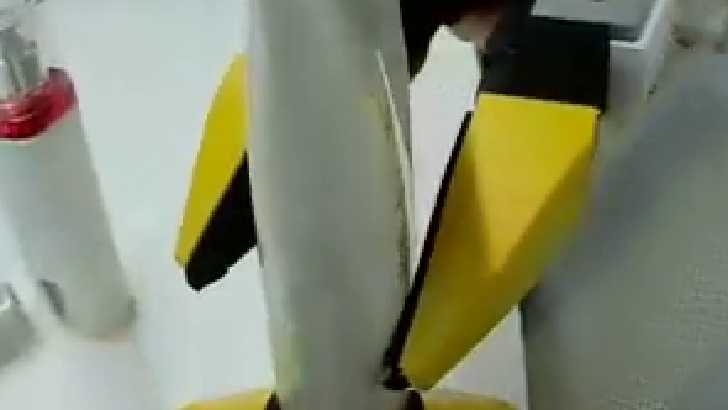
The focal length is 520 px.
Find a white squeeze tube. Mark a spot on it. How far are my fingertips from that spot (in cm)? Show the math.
Where the fingertips would meet: at (316, 369), depth ≈ 12.4 cm
White squeeze tube: at (329, 60), depth ≈ 6.9 cm
Forward = object depth - fingertip depth = 6.9 - 12.4 = -5.5 cm
Right of the fingertips ≈ 0.3 cm
Down from the fingertips ≈ -6.5 cm
Distance = √(forward² + right² + down²) = √((-5.5)² + 0.3² + (-6.5)²) = 8.5 cm
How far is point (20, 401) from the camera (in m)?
0.199
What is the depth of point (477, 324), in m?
0.079
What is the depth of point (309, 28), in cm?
6.8
